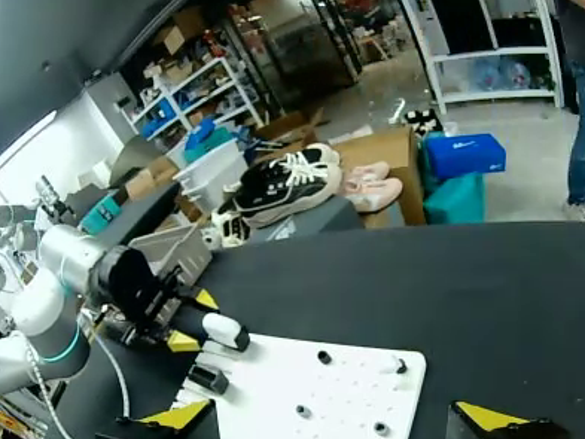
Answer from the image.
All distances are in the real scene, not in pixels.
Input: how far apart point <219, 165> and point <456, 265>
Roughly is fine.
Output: roughly 175 centimeters
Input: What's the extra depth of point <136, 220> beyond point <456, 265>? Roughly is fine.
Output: roughly 108 centimeters
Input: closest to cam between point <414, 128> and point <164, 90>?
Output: point <414, 128>
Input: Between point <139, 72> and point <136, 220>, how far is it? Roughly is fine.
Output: roughly 419 centimeters
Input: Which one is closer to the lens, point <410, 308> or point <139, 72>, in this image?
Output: point <410, 308>
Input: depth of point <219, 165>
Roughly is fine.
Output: roughly 191 centimeters
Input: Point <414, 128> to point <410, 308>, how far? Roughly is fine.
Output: roughly 144 centimeters
